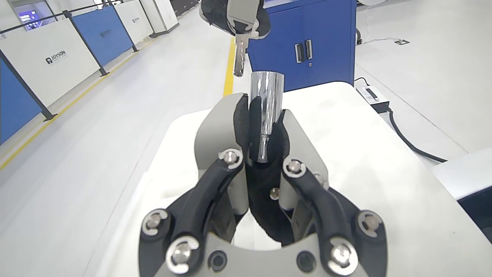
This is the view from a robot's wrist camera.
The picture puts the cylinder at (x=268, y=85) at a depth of 0.117 m.
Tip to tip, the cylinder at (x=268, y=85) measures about 0.050 m.
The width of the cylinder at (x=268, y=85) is 0.016 m.
